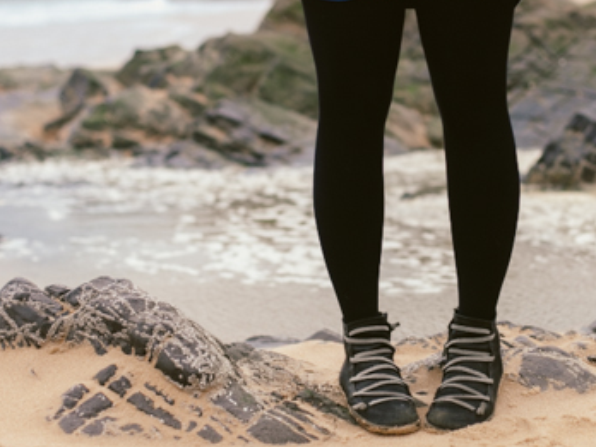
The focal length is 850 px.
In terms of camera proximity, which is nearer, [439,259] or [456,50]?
[456,50]

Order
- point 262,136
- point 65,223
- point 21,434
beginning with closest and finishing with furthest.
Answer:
point 21,434, point 65,223, point 262,136

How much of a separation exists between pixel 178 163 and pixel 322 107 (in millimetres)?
4215

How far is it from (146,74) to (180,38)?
335 inches

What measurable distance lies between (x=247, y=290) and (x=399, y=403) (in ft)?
4.64

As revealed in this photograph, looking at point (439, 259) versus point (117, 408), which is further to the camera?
point (439, 259)

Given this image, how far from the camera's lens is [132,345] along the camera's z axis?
1731 millimetres

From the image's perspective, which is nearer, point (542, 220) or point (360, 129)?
point (360, 129)

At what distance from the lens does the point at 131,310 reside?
1.76 meters

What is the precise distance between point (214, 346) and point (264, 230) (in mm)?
2131

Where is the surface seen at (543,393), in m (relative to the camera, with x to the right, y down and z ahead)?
(0.51, 0.35, 1.77)

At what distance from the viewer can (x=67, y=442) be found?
1.52 m

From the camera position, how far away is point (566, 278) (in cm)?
309

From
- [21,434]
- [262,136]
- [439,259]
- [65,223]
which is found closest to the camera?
[21,434]

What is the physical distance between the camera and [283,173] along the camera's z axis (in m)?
5.49

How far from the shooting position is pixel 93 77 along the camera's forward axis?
25.2 ft

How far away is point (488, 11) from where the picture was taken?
64.9 inches

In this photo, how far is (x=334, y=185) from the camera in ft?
5.76

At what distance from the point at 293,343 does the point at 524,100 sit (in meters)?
4.82

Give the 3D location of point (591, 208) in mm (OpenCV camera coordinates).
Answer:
(1440, -75, 4122)

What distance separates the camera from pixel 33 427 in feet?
5.17

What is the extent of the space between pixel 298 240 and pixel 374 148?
1950 millimetres

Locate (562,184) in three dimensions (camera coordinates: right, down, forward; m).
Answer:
(1.46, -0.22, 4.64)
